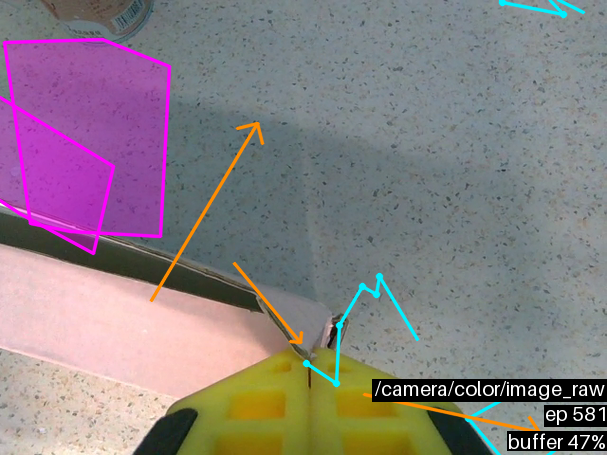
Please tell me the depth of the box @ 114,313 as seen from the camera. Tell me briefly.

It's 9.9 centimeters away.

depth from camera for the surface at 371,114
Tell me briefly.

That's 26.1 centimeters.

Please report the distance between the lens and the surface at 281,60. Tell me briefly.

It's roughly 27.4 centimeters from the lens.

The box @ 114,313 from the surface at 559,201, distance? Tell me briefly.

About 26.4 centimeters apart.

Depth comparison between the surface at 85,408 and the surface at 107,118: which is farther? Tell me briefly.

Looks like the surface at 107,118.

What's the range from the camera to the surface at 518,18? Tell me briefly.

About 27.4 centimeters.

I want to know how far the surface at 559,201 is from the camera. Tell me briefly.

24.2 centimeters.

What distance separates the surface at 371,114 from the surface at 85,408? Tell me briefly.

About 26.5 centimeters.

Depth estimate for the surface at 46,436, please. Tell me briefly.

It's roughly 22.2 centimeters from the lens.

